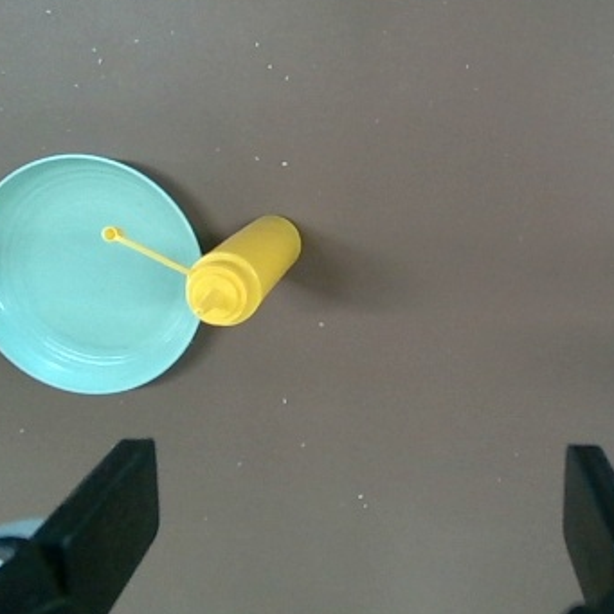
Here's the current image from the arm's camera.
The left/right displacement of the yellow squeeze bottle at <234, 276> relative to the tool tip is 3.8in to the left.
